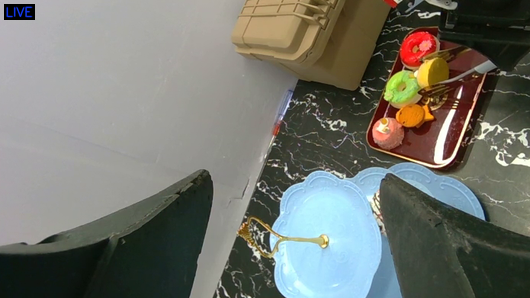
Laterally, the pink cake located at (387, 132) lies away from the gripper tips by 15.1cm to the right.
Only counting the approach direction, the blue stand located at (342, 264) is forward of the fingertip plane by 3.6cm.
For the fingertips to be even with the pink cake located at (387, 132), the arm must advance 28.3cm.
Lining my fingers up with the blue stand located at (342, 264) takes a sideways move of 4.6cm to the right.
